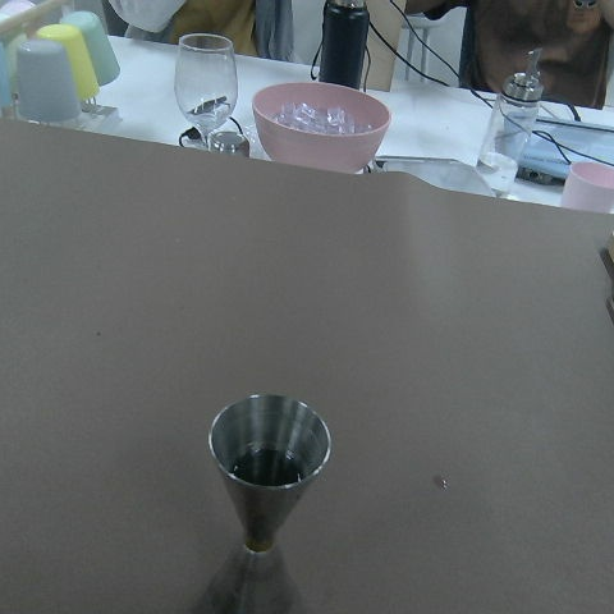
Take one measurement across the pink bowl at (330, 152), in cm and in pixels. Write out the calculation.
Actual size ~ 17.5 cm
Edges: (253, 114), (383, 136)
Size in the image = sqrt((383 - 253)**2 + (136 - 114)**2) = 132 px
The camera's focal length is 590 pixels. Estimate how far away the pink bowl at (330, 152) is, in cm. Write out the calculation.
Depth = focal length * actual size / size in the image = 590 * 17.5 / 132 = 78.2 cm
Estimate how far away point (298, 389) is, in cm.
41.0
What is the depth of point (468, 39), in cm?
157.1
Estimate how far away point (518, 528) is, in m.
0.342
